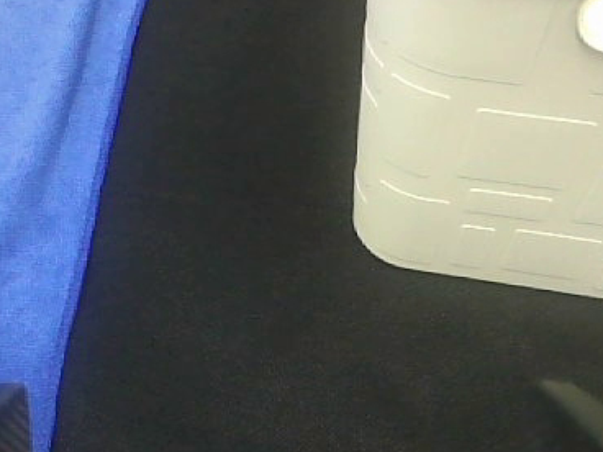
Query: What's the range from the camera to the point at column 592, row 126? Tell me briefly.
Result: Roughly 33.9 cm.
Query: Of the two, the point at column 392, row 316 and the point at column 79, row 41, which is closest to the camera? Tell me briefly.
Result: the point at column 392, row 316
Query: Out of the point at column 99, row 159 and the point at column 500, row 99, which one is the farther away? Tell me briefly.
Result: I think the point at column 99, row 159.
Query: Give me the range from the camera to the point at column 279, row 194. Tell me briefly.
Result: The depth is 47.5 cm.
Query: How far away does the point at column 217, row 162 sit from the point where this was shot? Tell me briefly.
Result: Around 48.7 cm.
